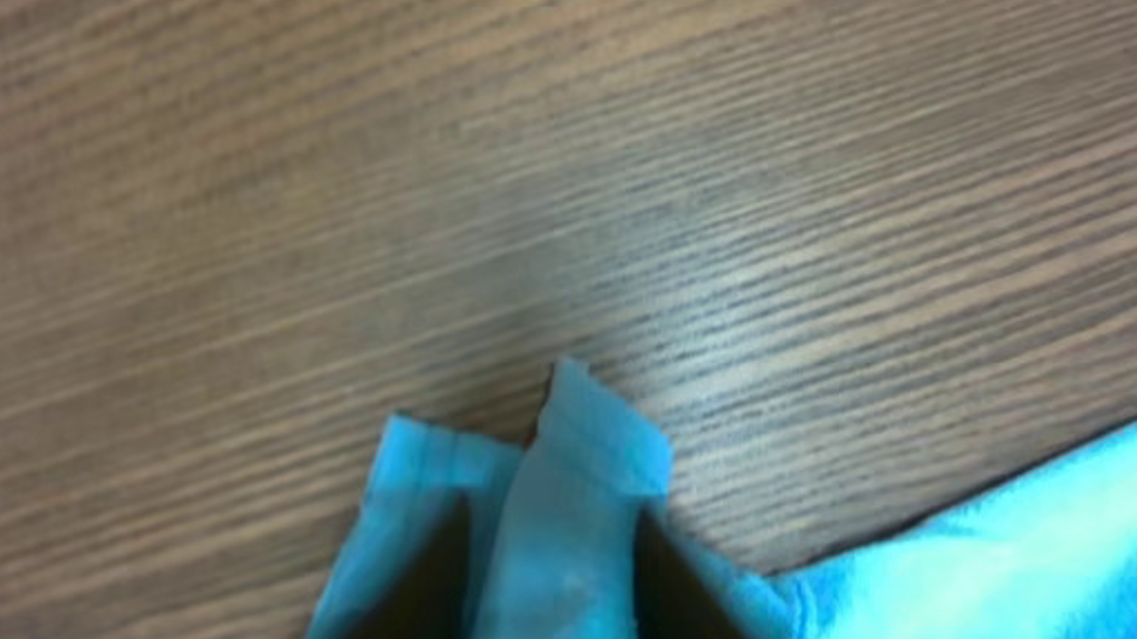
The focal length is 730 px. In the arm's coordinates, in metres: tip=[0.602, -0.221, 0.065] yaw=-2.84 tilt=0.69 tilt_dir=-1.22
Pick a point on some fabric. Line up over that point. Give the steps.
Fabric: at (1095, 566)
Where the gripper would land: (563, 488)
Error right in the image ~ 0.108 m
Error up in the image ~ -0.015 m
Image right, in the arm's axes = (cos(yaw), sin(yaw)) = (cos(-2.84), sin(-2.84)) = (-0.955, -0.297)
Image up, in the arm's axes = (-sin(yaw), cos(yaw)) = (0.297, -0.955)
Move = error right * image right + error up * image up = 0.108 * (-0.955, -0.297) + (-0.015) * (0.297, -0.955) = (-0.108, -0.018) m
Target = tip + move = (0.602, -0.221) + (-0.108, -0.018) = (0.494, -0.239) m
Length of the move = sqrt((-0.108)**2 + (-0.018)**2) = 0.109 m
Lined up already (within 0.02 m)? 0.109 >= 0.02, so no
